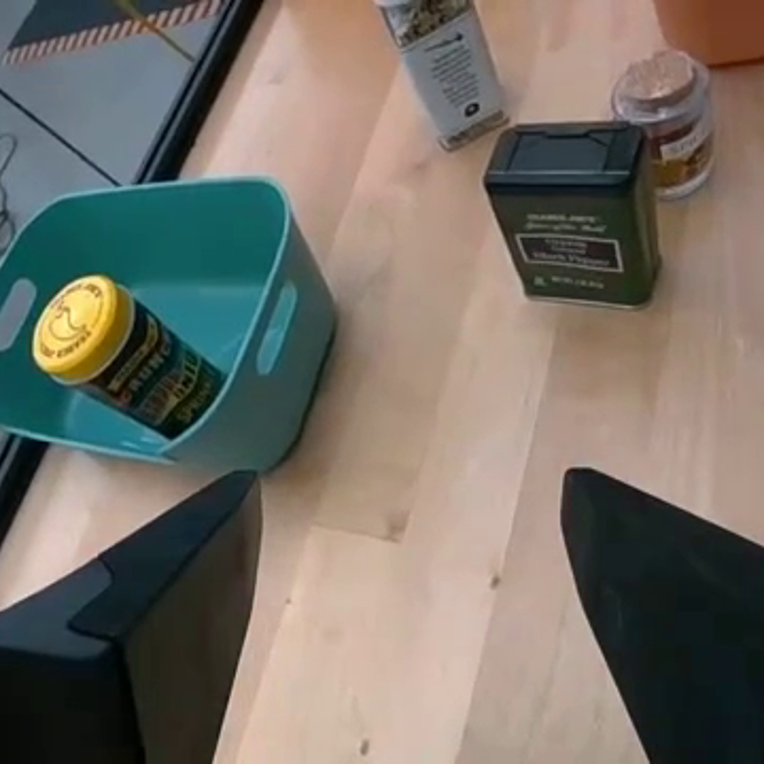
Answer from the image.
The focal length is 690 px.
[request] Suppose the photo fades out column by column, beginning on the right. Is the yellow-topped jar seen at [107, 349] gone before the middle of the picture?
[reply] no
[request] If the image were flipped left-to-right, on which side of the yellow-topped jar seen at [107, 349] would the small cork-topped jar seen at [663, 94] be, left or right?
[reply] left
